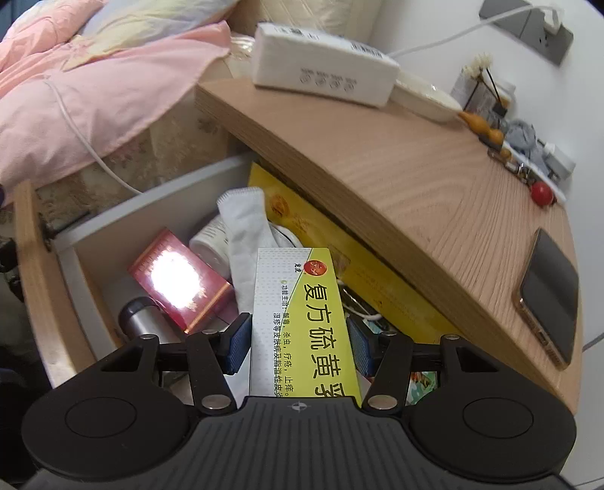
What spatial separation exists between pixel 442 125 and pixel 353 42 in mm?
159

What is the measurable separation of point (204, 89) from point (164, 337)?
203mm

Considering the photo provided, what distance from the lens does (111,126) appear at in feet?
0.791

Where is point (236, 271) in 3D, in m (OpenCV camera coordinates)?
(-0.054, 0.015, 0.234)

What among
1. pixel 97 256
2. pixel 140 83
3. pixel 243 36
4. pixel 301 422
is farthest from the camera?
pixel 243 36

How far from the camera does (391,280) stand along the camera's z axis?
21.2 centimetres

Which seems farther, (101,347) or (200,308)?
(200,308)

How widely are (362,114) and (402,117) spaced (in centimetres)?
6.2

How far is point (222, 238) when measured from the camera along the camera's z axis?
23.5 centimetres

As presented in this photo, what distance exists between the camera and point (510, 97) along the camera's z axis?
321 millimetres

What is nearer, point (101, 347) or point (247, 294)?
point (101, 347)

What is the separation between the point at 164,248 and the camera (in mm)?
229

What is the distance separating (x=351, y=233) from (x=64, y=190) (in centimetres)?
31.9

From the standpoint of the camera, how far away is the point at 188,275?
0.724 feet

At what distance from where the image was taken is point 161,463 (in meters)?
0.035

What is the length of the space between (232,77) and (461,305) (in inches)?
15.31

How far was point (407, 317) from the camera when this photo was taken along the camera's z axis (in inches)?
8.68

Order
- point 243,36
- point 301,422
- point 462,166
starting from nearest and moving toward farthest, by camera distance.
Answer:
point 301,422, point 462,166, point 243,36

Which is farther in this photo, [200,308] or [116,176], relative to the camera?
[116,176]

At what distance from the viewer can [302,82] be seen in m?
0.220

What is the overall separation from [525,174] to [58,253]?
50.7 centimetres

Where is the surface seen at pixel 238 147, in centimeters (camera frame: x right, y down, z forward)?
(-6.3, -11.0, 27.3)

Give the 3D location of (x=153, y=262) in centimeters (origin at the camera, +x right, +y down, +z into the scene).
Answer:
(-12.8, 0.8, 22.3)
